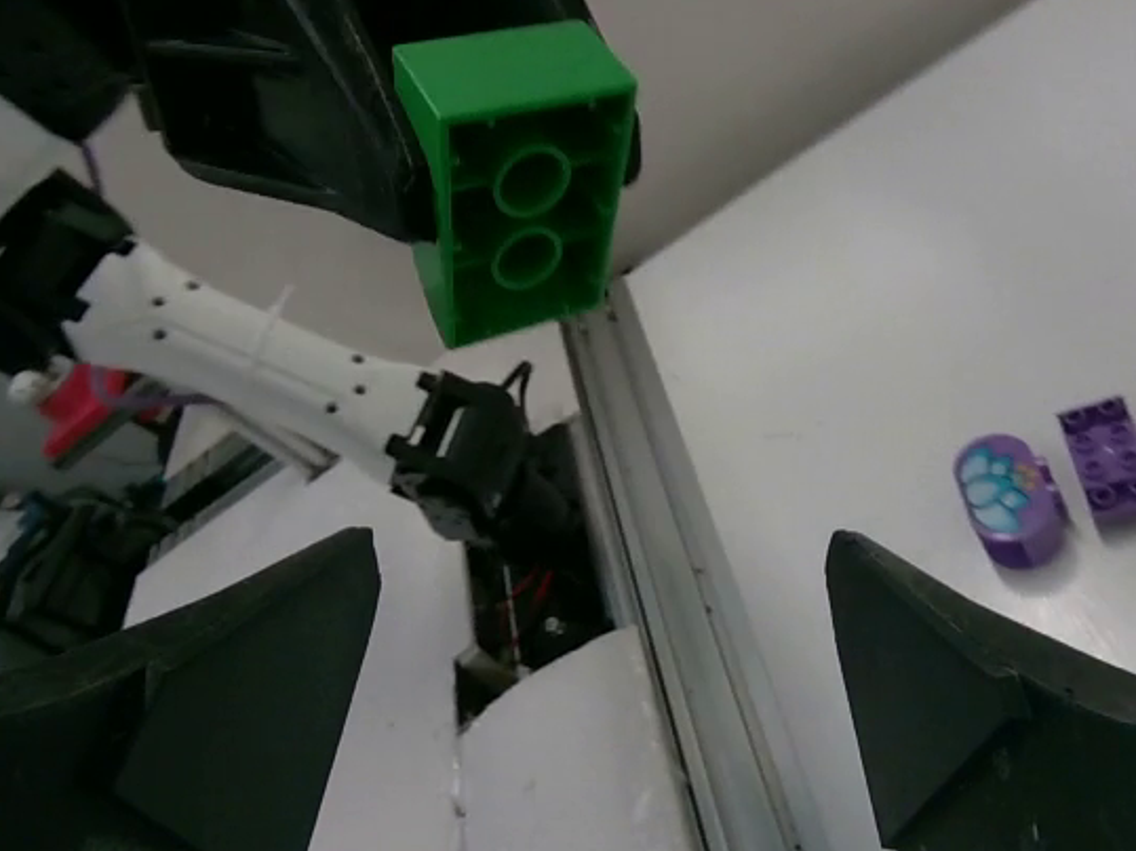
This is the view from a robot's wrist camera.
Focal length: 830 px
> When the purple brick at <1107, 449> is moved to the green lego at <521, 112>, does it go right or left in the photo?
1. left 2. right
1
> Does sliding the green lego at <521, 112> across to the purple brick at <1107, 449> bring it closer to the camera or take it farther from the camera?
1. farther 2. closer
1
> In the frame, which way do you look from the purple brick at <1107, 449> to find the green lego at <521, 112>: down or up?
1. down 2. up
2
